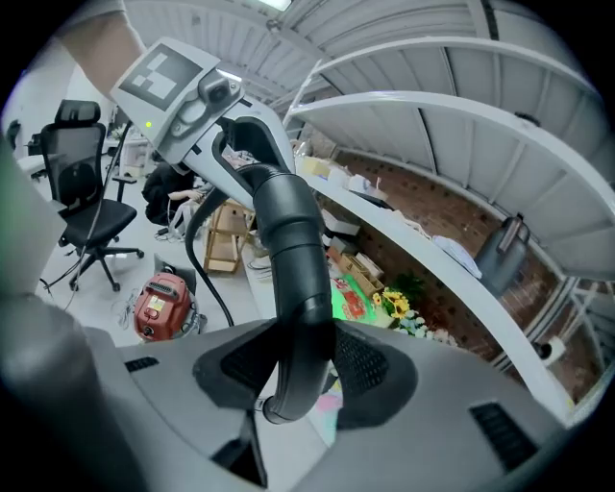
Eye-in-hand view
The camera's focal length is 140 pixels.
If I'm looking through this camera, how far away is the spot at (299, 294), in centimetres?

It's roughly 9.0 centimetres from the lens.

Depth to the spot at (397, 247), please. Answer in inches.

34.8 inches, roughly.

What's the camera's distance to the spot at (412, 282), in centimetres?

It's 58.6 centimetres away.

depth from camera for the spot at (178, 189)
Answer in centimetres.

I'd estimate 116.8 centimetres.

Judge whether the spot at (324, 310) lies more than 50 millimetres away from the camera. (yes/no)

Yes

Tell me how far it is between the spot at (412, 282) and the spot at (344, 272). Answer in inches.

They're about 15.4 inches apart.

